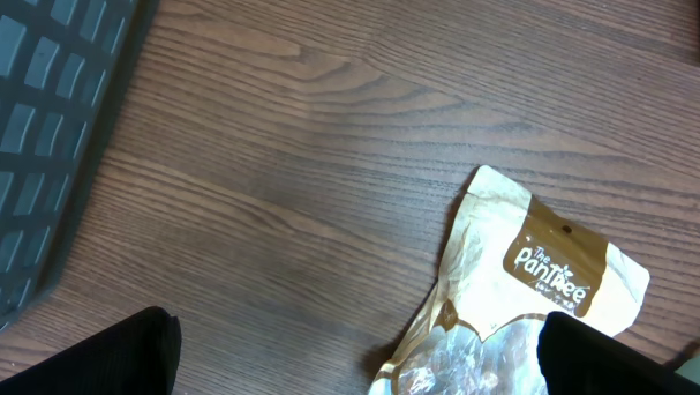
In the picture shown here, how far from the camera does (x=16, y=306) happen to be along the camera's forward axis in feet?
0.802

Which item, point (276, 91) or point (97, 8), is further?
point (276, 91)

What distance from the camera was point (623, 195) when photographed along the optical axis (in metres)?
0.284

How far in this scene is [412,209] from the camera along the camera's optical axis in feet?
0.947

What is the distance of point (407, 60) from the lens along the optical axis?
0.950ft

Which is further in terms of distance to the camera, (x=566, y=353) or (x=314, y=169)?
(x=314, y=169)

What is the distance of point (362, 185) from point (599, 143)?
0.185 metres

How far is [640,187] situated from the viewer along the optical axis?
28.4cm

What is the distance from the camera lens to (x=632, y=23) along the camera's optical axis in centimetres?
28.5

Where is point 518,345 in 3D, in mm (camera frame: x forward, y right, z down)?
(256, 116, 102)

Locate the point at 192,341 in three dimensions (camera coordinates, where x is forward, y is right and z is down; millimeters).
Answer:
(292, -124, 112)

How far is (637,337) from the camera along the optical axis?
0.929 feet

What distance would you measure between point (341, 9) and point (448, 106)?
112 millimetres

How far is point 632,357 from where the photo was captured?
6.9cm

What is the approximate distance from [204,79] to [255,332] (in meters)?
0.201

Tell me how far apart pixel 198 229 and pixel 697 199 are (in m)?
0.385

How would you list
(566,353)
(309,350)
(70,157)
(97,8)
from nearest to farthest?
(566,353) < (97,8) < (70,157) < (309,350)

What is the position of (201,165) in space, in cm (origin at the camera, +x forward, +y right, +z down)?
(29.3, -11.6, -2.5)

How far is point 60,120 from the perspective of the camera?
0.727ft

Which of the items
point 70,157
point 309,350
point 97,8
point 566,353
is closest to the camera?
point 566,353

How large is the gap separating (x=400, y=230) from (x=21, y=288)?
0.259 metres

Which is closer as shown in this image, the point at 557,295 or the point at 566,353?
the point at 566,353

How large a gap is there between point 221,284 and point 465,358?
18.7 cm
